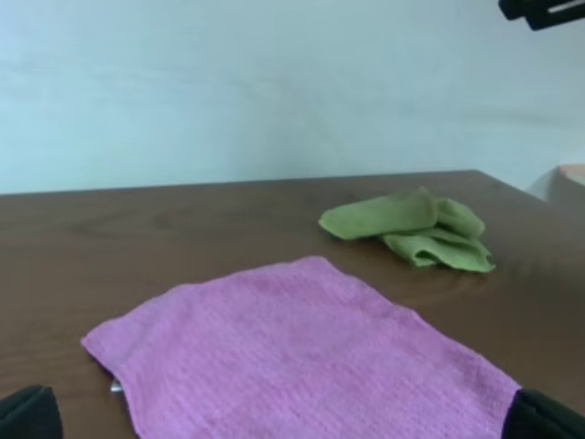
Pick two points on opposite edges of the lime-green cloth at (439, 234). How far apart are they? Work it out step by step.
Actual span ≈ 20.5 cm
Edge pixels: (354, 203), (489, 252)
Apparent span = √((489 - 354)² + (252 - 203)²) = 144 px
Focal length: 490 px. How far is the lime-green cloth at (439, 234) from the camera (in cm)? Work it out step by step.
Distance from the camera = focal length · actual span / apparent span = 490 · 20.5 / 144 = 69.8 cm
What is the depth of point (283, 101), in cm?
74.8
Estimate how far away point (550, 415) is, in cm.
8.0
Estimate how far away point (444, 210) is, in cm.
71.7
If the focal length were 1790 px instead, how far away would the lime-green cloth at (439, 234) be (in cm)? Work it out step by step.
Distance from the camera = focal length · actual span / apparent span = 1790 · 20.5 / 144 = 254.8 cm
